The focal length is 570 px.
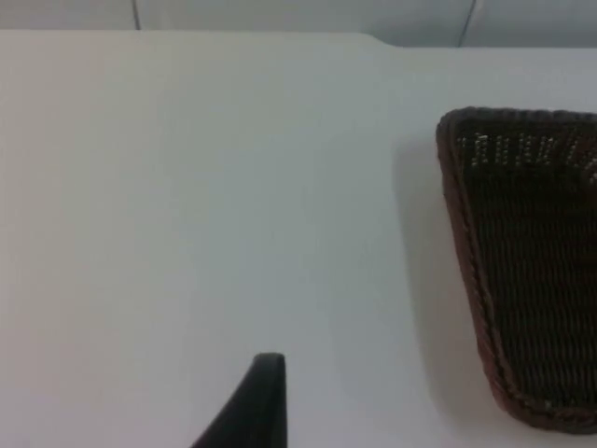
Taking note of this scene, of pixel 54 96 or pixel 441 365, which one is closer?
pixel 441 365

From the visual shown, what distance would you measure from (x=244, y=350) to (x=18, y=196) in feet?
0.84

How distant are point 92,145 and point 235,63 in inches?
7.49

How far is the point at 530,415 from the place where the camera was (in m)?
0.39

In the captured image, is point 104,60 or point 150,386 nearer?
point 150,386

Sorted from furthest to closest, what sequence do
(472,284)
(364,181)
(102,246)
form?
(364,181) > (102,246) > (472,284)

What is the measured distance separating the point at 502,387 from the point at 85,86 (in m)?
0.50

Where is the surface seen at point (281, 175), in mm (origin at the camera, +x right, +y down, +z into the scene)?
(-21, -58, 561)

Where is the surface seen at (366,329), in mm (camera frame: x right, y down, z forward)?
(52, 78, 469)

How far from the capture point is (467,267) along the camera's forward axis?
17.29 inches

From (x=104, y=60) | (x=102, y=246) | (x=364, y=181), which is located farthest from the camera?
(x=104, y=60)

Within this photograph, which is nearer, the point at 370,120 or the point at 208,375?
the point at 208,375

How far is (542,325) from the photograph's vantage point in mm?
470

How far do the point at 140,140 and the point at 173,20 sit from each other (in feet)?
0.61

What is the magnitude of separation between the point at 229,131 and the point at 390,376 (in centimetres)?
29.8

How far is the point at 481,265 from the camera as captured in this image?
1.431 ft

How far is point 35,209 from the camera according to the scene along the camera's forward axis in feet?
1.70

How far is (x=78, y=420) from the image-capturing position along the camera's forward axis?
1.352 ft

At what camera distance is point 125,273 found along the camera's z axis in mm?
484

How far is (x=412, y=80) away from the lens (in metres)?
0.66

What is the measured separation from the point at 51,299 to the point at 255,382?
0.39 m

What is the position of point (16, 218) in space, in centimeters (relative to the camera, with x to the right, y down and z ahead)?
(-25.2, -1.4, 50.9)

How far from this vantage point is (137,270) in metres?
0.49
